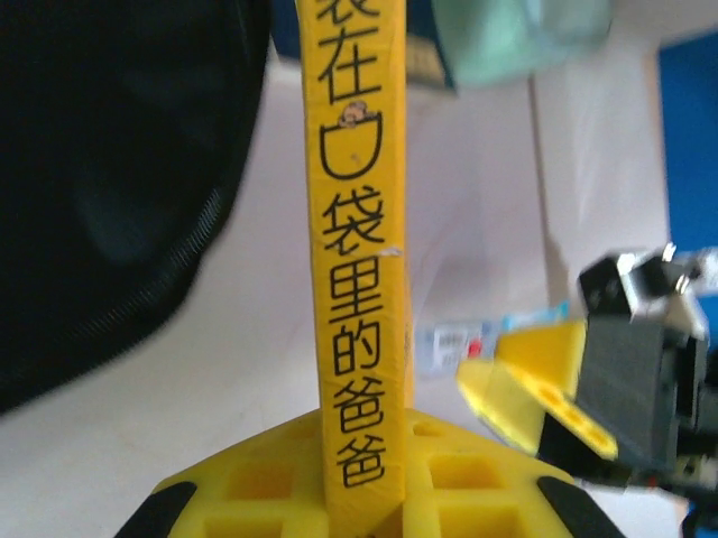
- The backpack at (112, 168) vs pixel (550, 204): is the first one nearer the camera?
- yes
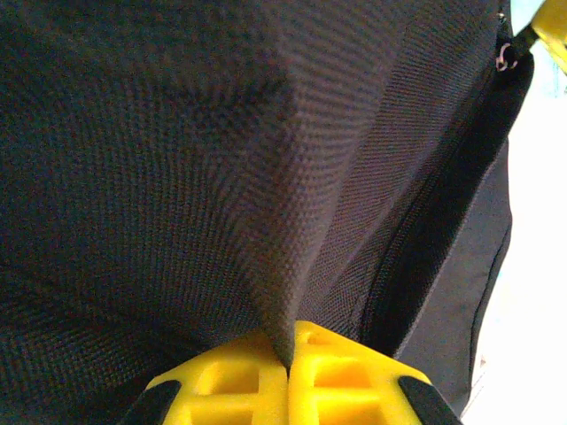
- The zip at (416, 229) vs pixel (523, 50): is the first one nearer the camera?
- yes
